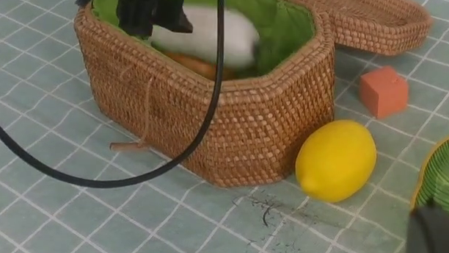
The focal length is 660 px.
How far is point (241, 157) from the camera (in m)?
0.615
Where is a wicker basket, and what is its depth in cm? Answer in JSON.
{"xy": [150, 92], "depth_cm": 62.5}
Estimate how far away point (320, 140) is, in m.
0.601
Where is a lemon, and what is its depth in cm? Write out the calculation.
Position in the image: (336, 160)
Edges: (302, 188), (370, 133)
Apparent size = √((370 - 302)² + (188 - 133)²) = 87 px
True size ≈ 8.0 cm
Distance = focal length × true size / apparent size = 660 × 8.0 / 87 = 60.7 cm
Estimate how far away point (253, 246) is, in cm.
59.5
